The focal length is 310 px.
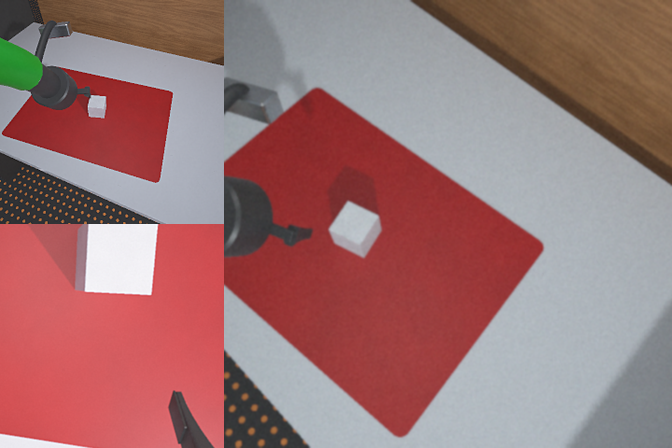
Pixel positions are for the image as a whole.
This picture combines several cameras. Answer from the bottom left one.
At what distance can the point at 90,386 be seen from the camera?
0.29 metres

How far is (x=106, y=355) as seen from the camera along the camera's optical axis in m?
0.29

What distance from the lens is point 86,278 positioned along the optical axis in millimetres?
221

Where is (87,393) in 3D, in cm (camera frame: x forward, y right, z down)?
(28.8, -2.3, 5.4)

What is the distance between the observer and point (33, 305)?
26.2 cm

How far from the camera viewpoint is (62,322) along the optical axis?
27.1cm

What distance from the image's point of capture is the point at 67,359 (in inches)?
10.94

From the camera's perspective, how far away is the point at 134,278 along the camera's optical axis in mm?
230

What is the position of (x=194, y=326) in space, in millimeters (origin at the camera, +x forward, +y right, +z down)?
(305, 78, -9)

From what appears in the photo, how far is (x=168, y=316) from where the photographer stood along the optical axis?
296 millimetres

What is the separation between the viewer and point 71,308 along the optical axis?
10.69 inches
